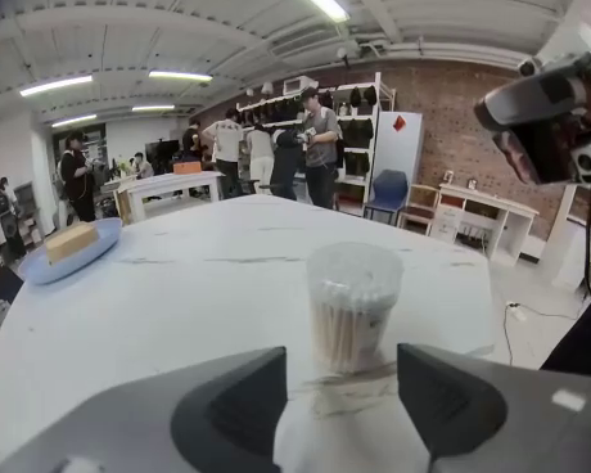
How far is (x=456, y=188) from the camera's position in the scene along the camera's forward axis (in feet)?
6.03

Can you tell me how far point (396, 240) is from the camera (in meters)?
0.32

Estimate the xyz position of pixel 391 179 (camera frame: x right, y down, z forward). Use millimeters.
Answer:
(1125, -718, 2115)

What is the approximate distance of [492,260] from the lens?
1.59 m

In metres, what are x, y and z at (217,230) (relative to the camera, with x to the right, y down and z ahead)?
(-0.152, -0.013, 0.380)

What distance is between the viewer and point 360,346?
0.10 m

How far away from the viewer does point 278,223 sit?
16.31 inches

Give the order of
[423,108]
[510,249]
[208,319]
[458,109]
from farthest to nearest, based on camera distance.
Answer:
[423,108] > [458,109] > [510,249] > [208,319]

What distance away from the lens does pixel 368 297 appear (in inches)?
3.46

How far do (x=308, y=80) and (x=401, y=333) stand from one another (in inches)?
138.93

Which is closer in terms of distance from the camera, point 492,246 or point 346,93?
point 492,246

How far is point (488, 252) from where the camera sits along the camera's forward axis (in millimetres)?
1685

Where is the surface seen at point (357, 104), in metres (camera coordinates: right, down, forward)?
(0.720, -1.713, 2.164)

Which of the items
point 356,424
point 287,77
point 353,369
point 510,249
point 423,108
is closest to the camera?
point 356,424

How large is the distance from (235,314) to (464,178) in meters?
3.09

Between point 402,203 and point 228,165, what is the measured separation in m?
2.72

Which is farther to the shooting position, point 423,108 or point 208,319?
point 423,108

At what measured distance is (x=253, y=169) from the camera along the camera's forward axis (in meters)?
2.93

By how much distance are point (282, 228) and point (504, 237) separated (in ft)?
10.00

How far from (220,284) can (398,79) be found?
345.8 cm

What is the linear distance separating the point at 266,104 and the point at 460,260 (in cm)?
390.7

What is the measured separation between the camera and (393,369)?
10.9 cm

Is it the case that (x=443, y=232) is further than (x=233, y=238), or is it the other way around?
(x=443, y=232)
